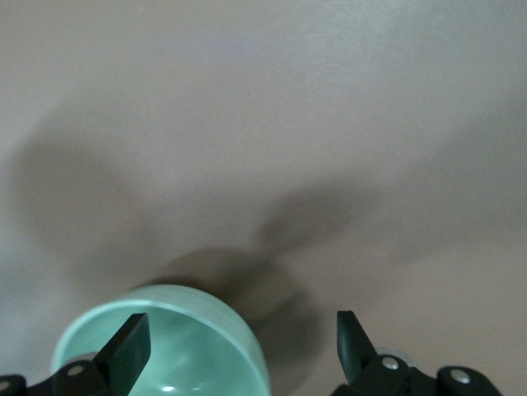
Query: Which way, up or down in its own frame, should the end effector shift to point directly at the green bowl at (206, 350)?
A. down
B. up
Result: A
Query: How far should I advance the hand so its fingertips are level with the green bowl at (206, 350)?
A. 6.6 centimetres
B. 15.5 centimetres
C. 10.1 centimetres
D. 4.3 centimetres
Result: D
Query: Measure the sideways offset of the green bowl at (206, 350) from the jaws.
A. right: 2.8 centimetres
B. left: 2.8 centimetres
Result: B
